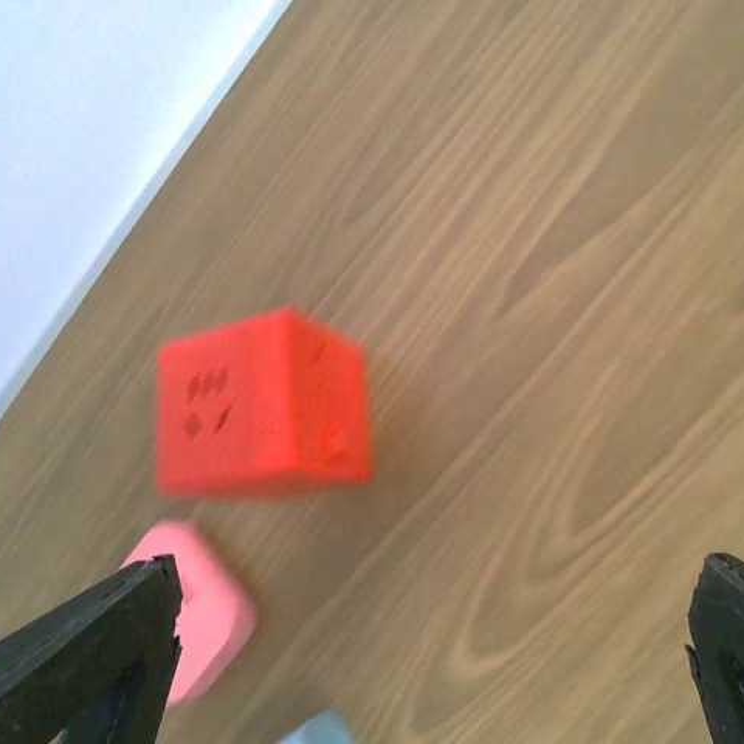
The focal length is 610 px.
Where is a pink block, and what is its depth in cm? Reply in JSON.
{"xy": [196, 613], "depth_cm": 24.9}
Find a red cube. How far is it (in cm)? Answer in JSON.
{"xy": [261, 402], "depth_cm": 20.6}
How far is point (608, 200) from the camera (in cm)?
23.9
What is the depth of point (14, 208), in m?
0.31
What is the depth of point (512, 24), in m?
0.28
